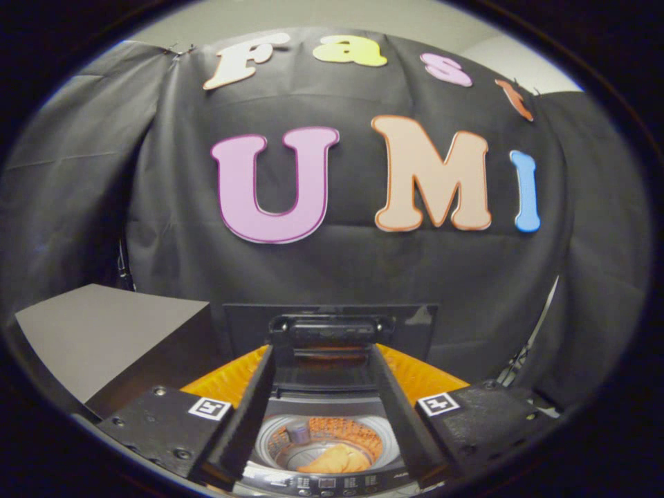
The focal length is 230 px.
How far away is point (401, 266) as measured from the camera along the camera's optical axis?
0.513 metres

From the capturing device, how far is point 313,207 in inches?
18.86

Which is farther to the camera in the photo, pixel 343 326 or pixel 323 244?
pixel 323 244

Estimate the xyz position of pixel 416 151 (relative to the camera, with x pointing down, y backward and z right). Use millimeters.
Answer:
(-250, -438, 187)

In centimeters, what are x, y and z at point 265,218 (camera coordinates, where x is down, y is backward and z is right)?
(-7.9, -48.2, -14.5)

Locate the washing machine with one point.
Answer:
(324, 443)

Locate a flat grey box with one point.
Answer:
[106, 332]

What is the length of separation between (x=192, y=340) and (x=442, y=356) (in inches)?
26.44

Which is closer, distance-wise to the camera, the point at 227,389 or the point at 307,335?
the point at 227,389

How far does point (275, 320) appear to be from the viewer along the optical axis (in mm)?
319

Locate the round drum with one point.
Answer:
[293, 449]

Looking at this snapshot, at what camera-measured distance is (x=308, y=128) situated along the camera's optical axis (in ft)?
1.454

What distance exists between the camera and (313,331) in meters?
0.314

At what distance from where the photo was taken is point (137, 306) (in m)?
0.254

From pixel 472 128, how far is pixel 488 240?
36.2 cm

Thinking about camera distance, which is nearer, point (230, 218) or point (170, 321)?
point (170, 321)

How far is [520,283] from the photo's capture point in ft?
1.783

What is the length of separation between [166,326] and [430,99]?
785mm

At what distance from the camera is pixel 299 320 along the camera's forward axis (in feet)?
1.051

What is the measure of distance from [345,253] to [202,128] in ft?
1.747
